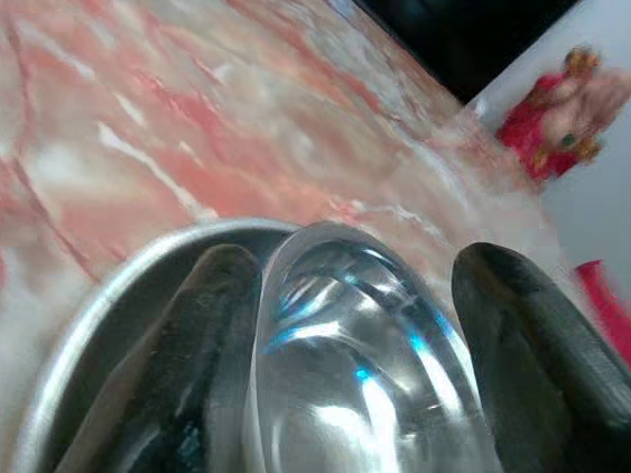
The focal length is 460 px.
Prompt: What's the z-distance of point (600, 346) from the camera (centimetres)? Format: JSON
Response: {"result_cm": 6.2}

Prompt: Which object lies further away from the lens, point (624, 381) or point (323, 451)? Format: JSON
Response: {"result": "point (323, 451)"}

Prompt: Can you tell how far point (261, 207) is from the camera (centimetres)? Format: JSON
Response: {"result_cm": 25.2}

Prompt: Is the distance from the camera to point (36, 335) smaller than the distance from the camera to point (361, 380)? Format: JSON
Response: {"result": true}

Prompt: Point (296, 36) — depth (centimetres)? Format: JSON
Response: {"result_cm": 46.5}

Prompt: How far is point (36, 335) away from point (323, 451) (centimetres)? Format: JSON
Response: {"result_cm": 10.4}

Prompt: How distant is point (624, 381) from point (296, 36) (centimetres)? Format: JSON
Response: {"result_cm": 46.8}

